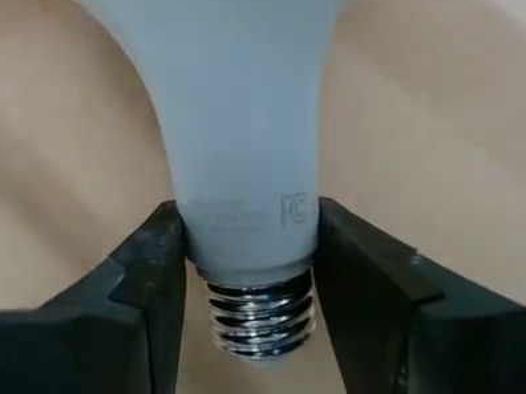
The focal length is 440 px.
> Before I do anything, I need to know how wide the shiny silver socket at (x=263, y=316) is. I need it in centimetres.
2.3 centimetres
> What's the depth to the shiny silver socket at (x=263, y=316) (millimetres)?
93 millimetres
